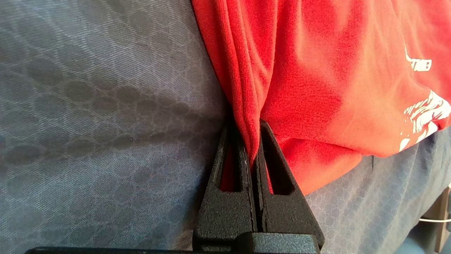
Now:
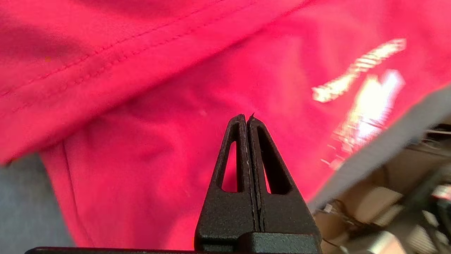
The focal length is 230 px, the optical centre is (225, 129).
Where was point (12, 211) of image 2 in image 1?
out of view
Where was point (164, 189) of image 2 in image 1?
out of view
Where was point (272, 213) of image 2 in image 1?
on the gripper
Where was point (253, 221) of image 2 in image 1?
on the gripper
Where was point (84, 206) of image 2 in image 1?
out of view
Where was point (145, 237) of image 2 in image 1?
out of view
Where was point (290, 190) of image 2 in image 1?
on the gripper
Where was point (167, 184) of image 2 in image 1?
out of view
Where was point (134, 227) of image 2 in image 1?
out of view
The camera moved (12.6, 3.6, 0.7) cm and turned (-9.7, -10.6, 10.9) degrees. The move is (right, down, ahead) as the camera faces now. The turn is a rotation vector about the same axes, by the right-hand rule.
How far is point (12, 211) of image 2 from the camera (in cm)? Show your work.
In image 1: out of view, so can't triangulate
Depth ≈ 9.9 cm
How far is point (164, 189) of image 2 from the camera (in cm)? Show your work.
In image 1: out of view, so can't triangulate
Depth ≈ 12.3 cm
